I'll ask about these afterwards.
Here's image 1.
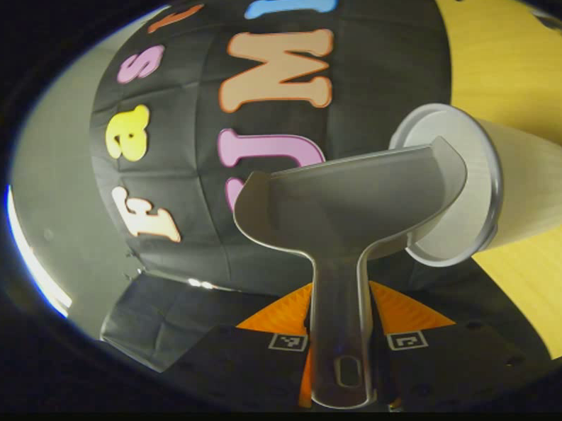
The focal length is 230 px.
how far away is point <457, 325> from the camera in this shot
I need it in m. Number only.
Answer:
0.056
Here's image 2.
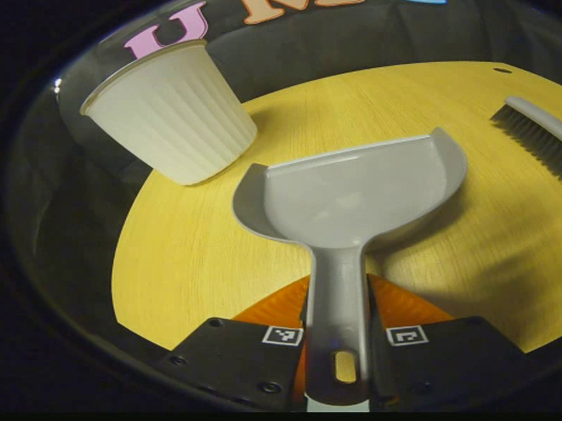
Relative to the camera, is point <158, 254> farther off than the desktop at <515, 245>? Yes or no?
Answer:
yes
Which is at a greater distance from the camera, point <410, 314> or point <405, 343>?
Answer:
point <410, 314>
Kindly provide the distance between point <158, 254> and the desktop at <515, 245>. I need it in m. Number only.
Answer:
0.348
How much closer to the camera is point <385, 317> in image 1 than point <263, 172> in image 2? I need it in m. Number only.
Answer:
0.158
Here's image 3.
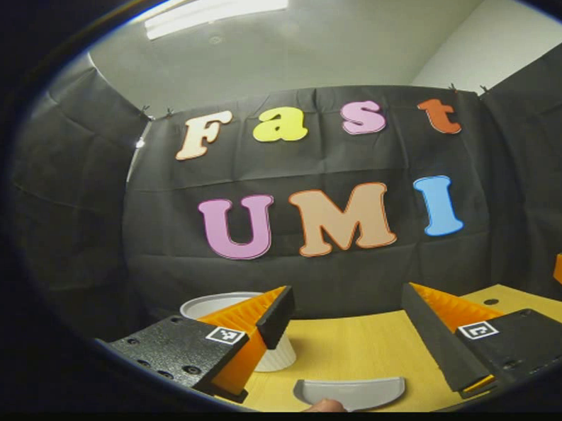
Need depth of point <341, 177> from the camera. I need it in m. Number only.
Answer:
0.604
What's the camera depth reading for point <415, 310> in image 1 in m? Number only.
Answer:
0.082
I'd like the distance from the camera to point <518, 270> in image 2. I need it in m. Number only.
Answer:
0.077
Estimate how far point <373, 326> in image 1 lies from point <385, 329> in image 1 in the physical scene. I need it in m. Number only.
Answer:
0.010
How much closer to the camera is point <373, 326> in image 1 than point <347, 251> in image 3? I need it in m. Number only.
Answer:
0.493
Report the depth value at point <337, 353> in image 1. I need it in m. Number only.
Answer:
0.076
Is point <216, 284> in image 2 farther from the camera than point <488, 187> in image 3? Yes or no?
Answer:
no
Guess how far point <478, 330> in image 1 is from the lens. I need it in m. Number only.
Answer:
0.048
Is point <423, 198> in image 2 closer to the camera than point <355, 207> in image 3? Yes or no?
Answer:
yes
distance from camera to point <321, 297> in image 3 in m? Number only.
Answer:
0.584
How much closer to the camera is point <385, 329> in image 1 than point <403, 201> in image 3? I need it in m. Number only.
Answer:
0.491
